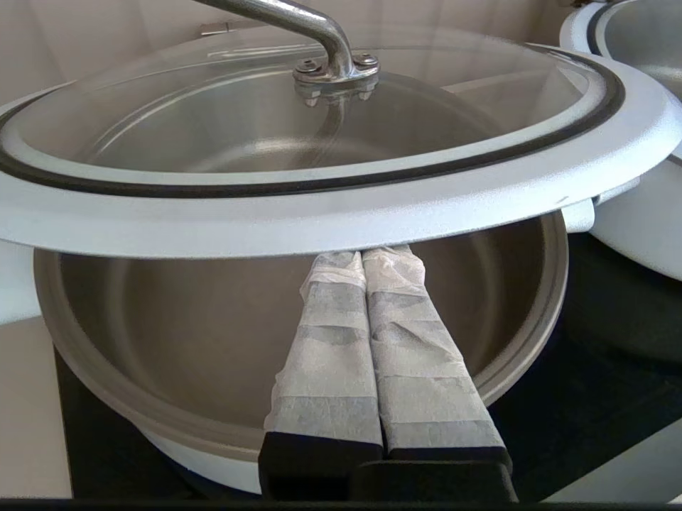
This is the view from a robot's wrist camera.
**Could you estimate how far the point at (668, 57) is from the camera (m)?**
0.527

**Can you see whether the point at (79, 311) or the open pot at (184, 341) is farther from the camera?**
open pot at (184, 341)

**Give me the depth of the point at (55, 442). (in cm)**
30.5

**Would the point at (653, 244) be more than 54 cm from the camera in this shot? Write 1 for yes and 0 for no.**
0

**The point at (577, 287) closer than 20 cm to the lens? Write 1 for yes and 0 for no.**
0

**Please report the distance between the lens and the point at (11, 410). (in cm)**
31.6

